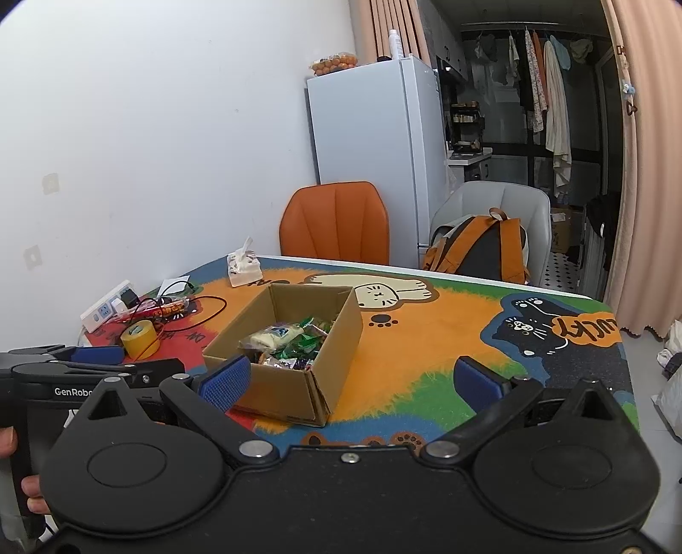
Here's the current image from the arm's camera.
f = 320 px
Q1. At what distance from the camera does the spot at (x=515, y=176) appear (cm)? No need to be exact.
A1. Around 286 cm.

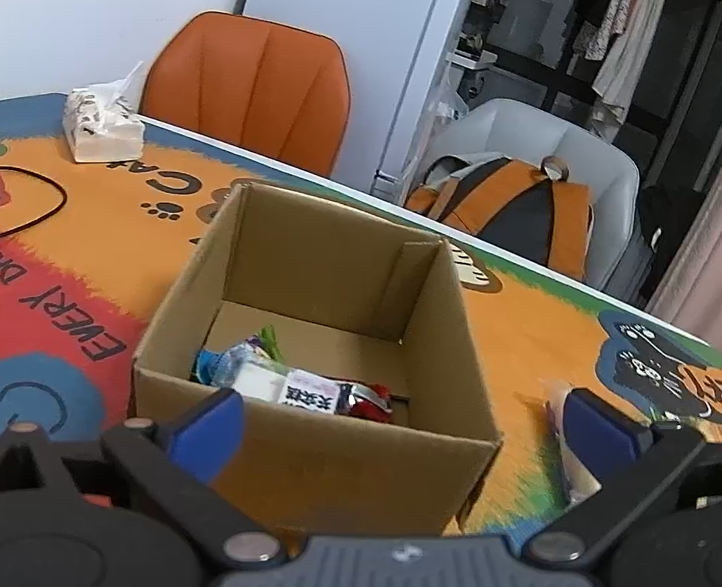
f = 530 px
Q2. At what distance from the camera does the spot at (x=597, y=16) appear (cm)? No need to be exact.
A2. Around 216 cm.

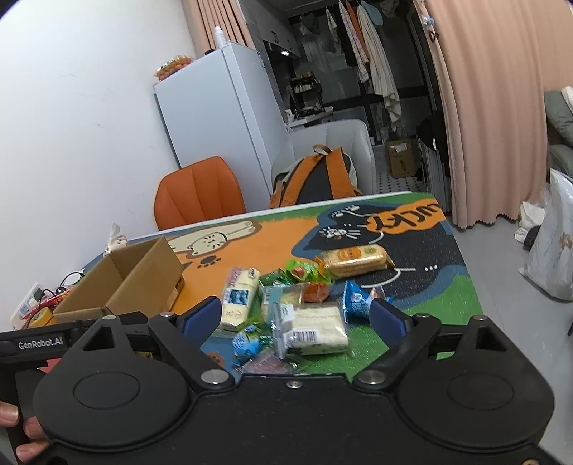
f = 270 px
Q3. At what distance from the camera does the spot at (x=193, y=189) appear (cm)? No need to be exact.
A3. Around 130 cm.

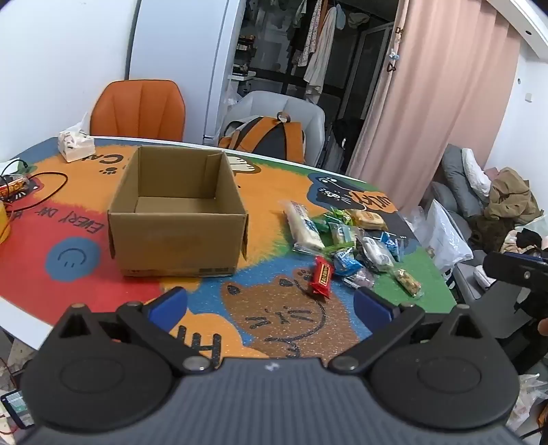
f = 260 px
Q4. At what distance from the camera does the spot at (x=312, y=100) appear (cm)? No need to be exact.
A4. Around 256 cm.

